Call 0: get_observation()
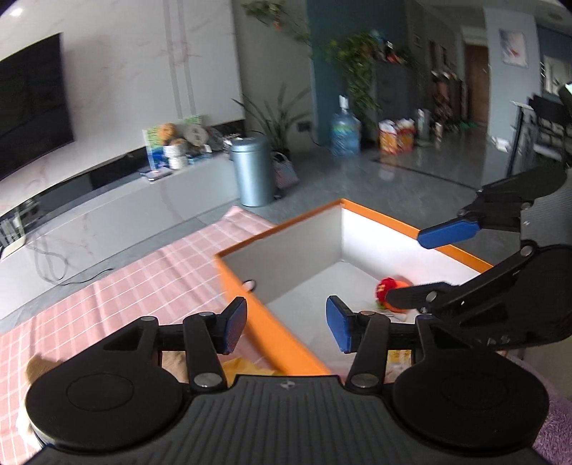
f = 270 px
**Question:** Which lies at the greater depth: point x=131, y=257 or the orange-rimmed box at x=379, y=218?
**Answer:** Point x=131, y=257.

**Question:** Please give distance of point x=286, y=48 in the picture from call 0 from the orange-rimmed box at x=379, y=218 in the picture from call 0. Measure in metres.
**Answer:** 2.04 m.

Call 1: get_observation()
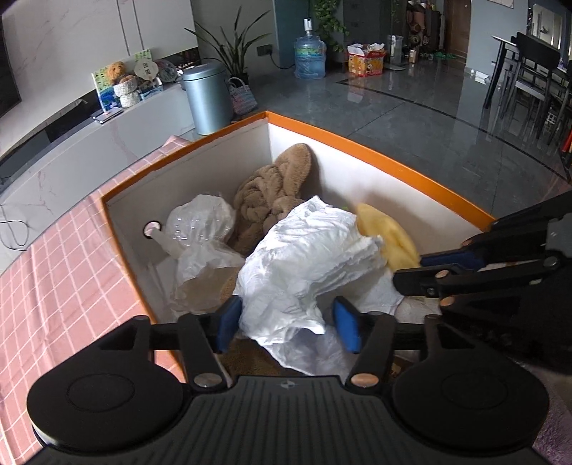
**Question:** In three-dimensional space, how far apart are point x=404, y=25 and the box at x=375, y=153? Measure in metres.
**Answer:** 4.14 m.

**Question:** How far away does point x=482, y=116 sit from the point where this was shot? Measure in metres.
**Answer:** 1.56 m.

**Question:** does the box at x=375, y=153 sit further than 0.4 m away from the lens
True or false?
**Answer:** False.

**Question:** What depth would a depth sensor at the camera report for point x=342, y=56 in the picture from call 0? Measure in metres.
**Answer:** 1.92 m.

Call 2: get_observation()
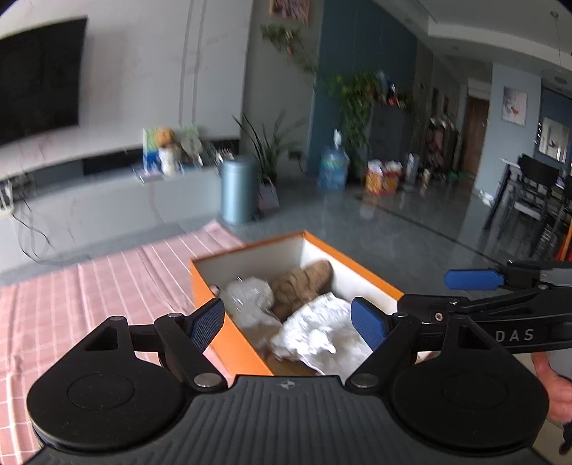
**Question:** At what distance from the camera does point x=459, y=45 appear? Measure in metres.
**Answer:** 2.42 m.

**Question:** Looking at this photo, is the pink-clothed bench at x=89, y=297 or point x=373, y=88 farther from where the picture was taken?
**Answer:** Point x=373, y=88.

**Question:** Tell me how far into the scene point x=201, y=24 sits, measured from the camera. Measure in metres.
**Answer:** 1.28 m.

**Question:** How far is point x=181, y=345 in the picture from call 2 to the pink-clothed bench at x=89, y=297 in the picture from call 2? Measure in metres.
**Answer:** 0.45 m.

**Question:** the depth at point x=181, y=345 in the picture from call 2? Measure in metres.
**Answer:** 0.07 m.

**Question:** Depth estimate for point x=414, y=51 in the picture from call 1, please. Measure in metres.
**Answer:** 2.63 m.

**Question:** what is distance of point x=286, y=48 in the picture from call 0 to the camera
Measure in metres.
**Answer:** 1.74 m.

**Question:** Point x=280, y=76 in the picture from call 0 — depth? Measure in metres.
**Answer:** 1.82 m.

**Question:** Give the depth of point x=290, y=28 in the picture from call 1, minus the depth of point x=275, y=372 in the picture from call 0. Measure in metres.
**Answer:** 1.50 m.

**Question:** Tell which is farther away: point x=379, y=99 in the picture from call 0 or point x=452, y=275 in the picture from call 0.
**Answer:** Point x=379, y=99 in the picture from call 0.

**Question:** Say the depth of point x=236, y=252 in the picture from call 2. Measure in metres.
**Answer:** 0.38 m.

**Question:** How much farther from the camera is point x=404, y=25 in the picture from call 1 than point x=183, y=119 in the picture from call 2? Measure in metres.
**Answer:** 1.08 m.

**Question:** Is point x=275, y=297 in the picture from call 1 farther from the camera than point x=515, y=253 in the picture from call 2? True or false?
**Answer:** False.

